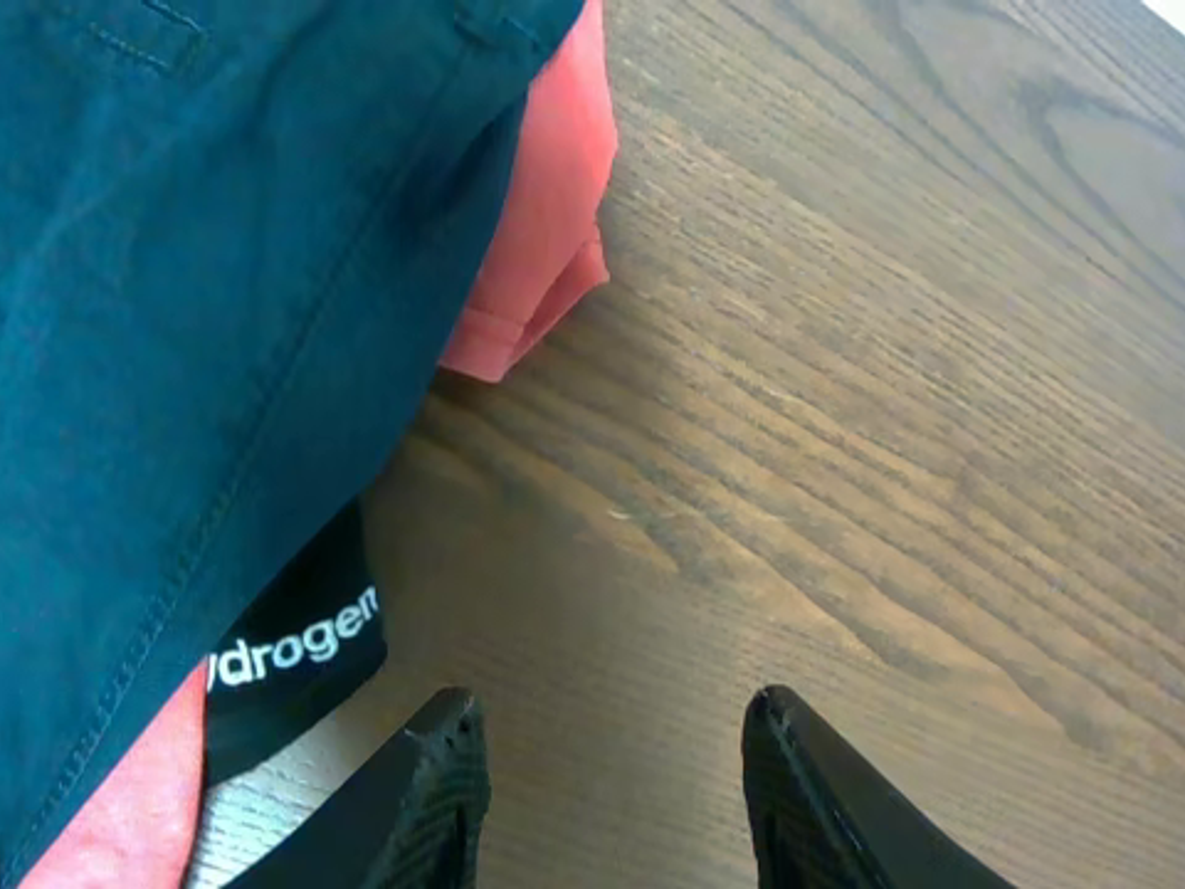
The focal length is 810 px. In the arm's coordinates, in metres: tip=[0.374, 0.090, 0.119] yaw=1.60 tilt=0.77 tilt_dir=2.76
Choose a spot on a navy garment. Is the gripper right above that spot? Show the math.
Navy garment: pixel (164, 188)
Going straight down, the gripper lands at: (434, 679)
Offset right in the image ≈ -0.072 m
Offset up in the image ≈ 0.102 m
Image right, in the arm's axes = (cos(yaw), sin(yaw)) = (cos(1.60), sin(1.60)) = (-0.029, 1.000)
Image up, in the arm's axes = (-sin(yaw), cos(yaw)) = (-1.000, -0.029)
Move = offset right · image right + offset up · image up = -0.072 · (-0.029, 1.000) + 0.102 · (-1.000, -0.029) = (-0.100, -0.075) m
New position = tip + move = (0.374, 0.090) + (-0.100, -0.075) = (0.274, 0.015) m
Length of the move = √((-0.100)² + (-0.075)²) = 0.125 m
Lined up (within 0.02 m)? 0.125 ≥ 0.02, so no
